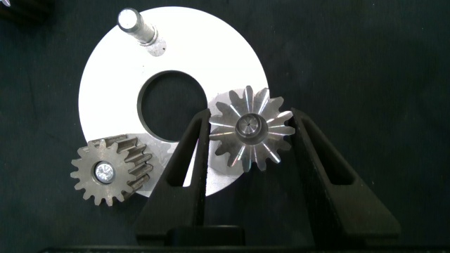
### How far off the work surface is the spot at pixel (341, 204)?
9.7 centimetres

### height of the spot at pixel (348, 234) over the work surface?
10.5 centimetres

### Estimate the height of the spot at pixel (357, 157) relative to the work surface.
0.0 centimetres

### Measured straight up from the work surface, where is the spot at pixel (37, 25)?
0.0 centimetres

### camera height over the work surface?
16.6 centimetres

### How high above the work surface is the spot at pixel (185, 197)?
9.7 centimetres

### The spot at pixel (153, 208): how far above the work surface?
10.0 centimetres

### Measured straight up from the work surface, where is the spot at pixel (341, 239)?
10.3 centimetres

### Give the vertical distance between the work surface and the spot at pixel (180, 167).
8.1 centimetres

